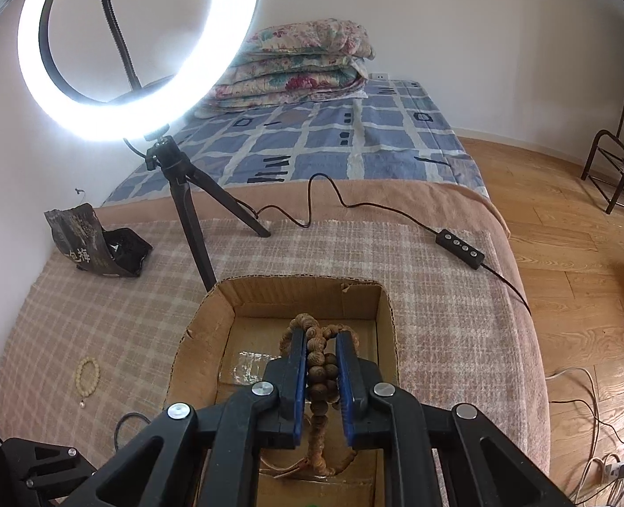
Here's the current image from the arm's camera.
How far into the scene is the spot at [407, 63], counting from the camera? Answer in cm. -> Approx. 107.6 cm.
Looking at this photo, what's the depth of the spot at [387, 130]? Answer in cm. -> Approx. 64.4 cm.
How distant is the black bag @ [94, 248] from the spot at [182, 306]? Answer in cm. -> Approx. 20.1 cm.
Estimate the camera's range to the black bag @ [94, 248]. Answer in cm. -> Approx. 33.6 cm.
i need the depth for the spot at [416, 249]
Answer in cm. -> Approx. 33.0 cm.
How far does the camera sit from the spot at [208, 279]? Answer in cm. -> Approx. 30.4 cm.
